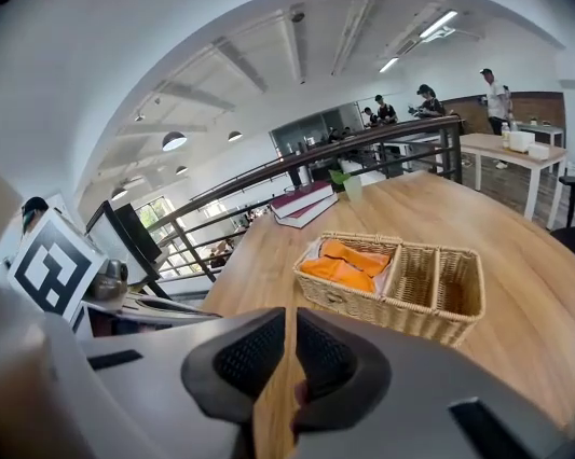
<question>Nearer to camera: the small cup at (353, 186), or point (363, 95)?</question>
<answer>the small cup at (353, 186)</answer>
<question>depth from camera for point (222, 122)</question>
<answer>5.06m</answer>
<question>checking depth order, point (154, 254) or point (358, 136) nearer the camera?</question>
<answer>point (358, 136)</answer>
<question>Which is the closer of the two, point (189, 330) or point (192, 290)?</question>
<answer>point (189, 330)</answer>
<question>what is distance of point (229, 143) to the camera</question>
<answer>5.52m</answer>
